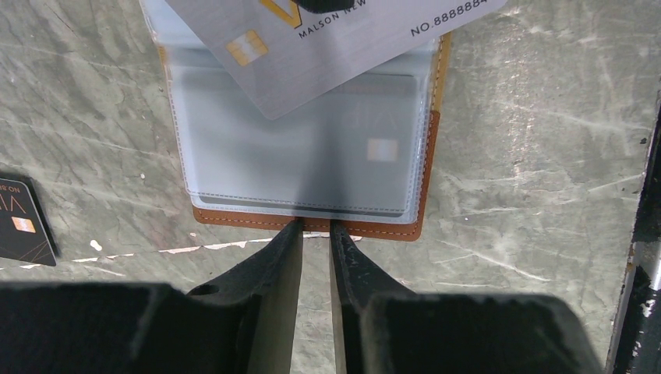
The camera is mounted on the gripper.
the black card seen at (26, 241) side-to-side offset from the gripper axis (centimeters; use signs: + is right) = -16
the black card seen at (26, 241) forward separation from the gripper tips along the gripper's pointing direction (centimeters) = 1
